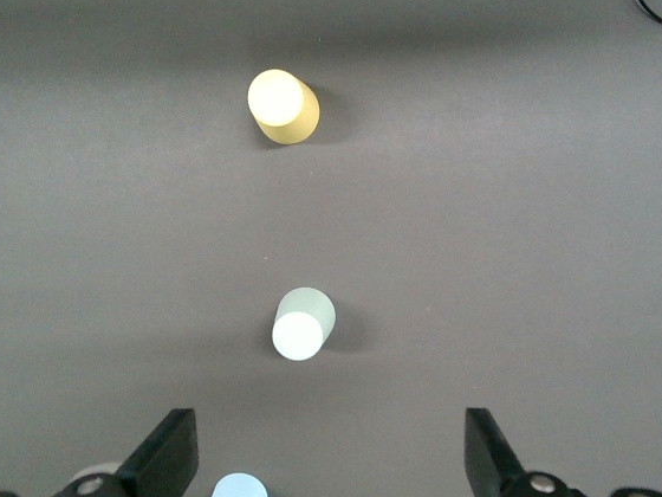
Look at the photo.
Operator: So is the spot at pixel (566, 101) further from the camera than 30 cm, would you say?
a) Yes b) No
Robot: a) Yes
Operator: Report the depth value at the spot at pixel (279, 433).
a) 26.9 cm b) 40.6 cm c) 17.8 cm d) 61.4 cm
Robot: d) 61.4 cm
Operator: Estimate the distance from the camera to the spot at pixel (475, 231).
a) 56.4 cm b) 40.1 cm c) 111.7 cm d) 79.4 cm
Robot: a) 56.4 cm
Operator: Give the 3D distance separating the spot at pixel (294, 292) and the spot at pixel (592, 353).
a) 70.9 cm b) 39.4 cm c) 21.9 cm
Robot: b) 39.4 cm
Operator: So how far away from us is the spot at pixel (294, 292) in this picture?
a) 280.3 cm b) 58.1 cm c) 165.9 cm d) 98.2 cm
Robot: b) 58.1 cm
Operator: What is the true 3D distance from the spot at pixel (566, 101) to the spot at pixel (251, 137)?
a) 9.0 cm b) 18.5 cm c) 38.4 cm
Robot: c) 38.4 cm
